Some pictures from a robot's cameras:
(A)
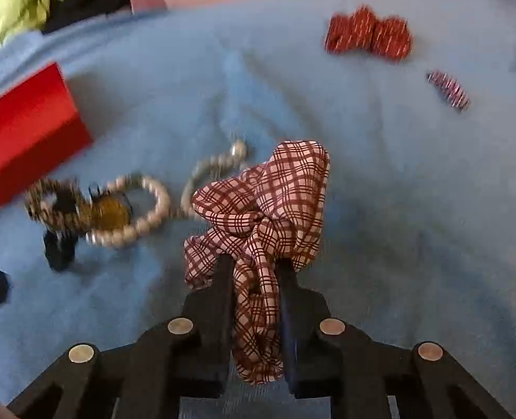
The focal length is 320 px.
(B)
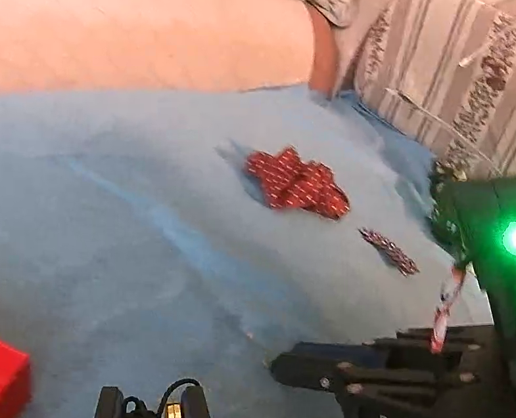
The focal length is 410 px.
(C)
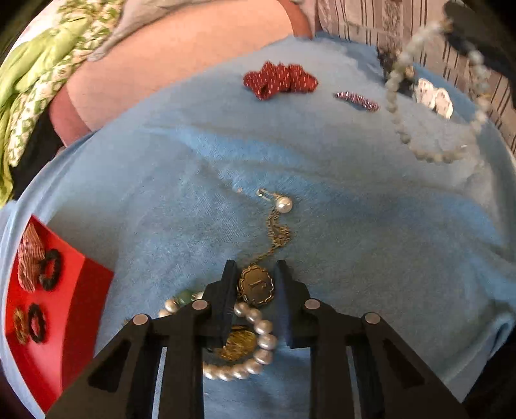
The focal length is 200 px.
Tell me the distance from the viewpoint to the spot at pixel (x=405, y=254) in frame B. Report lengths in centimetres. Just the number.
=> 39.3
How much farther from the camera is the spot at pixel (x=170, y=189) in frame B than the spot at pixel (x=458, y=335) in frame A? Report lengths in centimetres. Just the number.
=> 20.2
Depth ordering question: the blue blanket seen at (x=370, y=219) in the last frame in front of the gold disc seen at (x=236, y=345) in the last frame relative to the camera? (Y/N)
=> N
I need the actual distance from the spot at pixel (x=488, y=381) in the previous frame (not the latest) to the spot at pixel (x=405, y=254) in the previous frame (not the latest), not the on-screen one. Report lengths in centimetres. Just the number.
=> 27.1
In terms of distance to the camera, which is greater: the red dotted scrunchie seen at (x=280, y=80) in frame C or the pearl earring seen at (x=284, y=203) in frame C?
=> red dotted scrunchie
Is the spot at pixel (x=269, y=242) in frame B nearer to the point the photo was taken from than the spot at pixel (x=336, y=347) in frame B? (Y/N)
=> N
